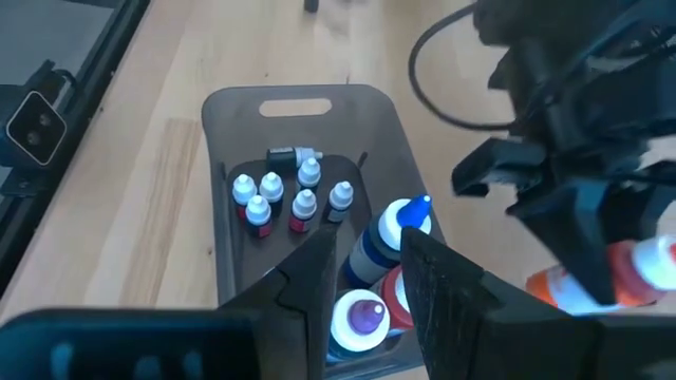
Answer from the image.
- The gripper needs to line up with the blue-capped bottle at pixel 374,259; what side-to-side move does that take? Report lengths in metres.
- right by 0.012m
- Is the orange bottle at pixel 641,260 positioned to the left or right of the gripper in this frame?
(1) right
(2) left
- (1) right
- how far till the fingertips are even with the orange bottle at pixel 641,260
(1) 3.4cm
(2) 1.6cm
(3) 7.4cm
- (3) 7.4cm
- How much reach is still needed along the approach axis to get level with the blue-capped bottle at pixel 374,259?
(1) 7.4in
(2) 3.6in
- (2) 3.6in
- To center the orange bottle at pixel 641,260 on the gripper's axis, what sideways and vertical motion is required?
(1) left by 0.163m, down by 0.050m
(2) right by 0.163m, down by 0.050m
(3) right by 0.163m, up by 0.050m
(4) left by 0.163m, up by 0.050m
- (2) right by 0.163m, down by 0.050m
